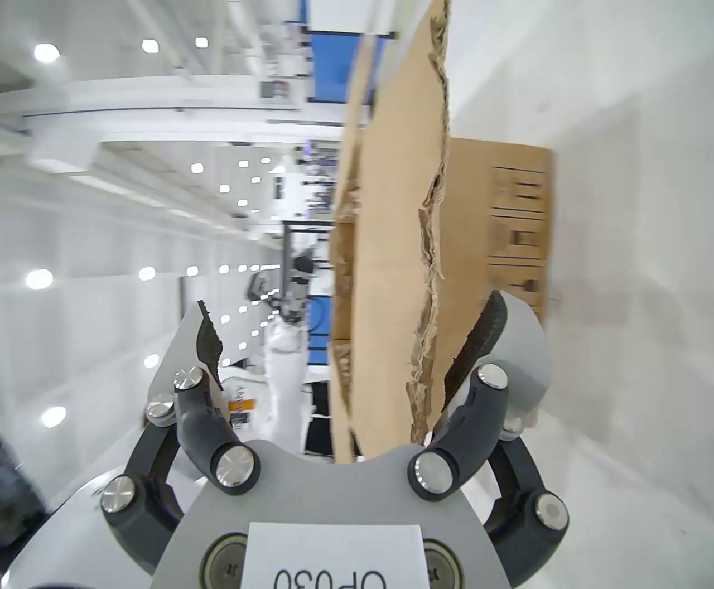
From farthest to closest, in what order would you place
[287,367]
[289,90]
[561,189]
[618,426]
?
[289,90], [287,367], [561,189], [618,426]

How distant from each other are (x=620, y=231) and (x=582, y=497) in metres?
0.179

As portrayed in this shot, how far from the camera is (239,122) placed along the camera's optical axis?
3696 mm

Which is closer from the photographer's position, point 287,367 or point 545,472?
point 545,472

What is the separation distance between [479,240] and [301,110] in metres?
4.501

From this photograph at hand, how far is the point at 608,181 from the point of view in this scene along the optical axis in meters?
0.152

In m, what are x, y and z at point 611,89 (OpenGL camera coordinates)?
(0.170, 0.123, -0.144)

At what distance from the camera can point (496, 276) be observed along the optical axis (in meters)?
0.216

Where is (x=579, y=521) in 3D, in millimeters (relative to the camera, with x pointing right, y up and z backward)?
(165, -164, -157)

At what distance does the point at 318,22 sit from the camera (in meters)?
2.818

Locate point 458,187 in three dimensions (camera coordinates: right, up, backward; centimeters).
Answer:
(9.6, 8.0, -21.5)

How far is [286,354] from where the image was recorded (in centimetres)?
72.3

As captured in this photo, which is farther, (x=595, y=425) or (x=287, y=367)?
(x=287, y=367)

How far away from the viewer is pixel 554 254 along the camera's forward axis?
0.655ft

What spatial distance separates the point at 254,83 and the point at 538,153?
457.3 centimetres

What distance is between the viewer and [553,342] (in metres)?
0.196

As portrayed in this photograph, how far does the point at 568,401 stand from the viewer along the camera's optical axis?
0.179m

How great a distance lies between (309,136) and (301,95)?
1.842ft

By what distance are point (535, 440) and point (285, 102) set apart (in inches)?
181.73

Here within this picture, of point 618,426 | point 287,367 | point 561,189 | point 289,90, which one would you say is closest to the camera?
point 618,426

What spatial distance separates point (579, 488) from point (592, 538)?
1.22 inches

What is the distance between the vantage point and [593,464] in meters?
0.154

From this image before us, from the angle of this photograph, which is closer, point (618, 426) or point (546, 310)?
point (618, 426)
